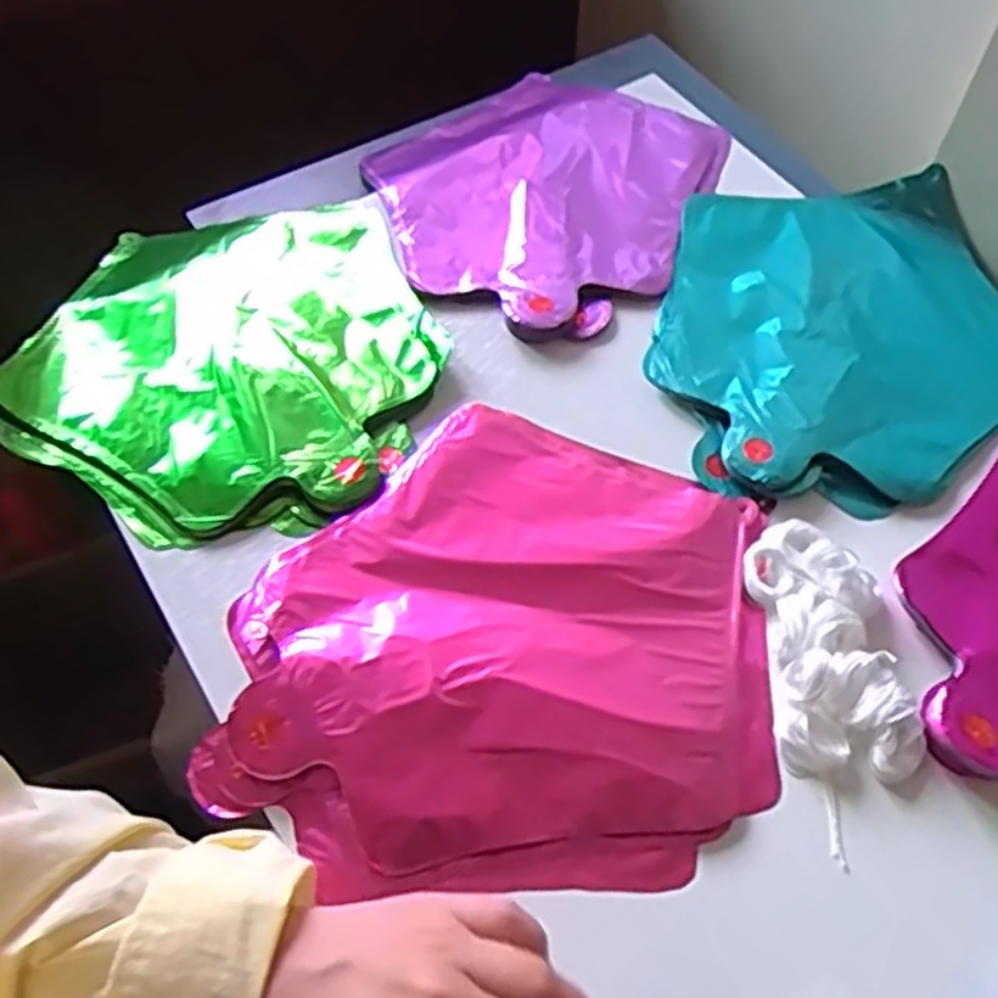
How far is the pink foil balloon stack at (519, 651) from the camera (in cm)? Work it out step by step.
Endpoints: (187, 766), (777, 762)
Actual span ≈ 28.3 cm
Span in pixels = sqrt((777 - 187)^2 + (766 - 762)^2) = 590 px
Focal length ≈ 920 px
Distance = focal length * actual span / span in pixels = 920 * 28.3 / 590 = 44.1 cm
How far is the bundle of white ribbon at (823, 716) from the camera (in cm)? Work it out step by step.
Endpoints: (745, 556), (847, 871)
Actual span ≈ 15.3 cm
Span in pixels = sqrt((847 - 745)^2 + (871 - 556)^2) = 331 px
Distance = focal length * actual span / span in pixels = 920 * 15.3 / 331 = 42.5 cm
